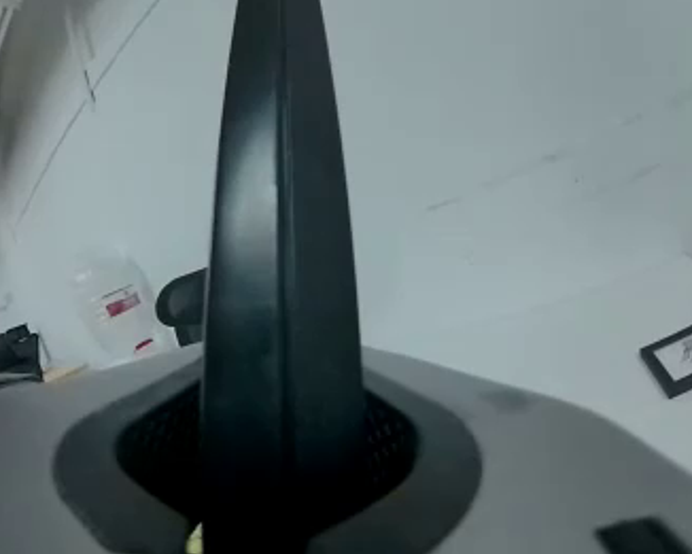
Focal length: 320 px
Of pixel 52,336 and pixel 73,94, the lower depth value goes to pixel 73,94.
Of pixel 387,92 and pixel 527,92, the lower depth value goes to pixel 527,92.
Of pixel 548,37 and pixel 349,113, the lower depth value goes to pixel 548,37.
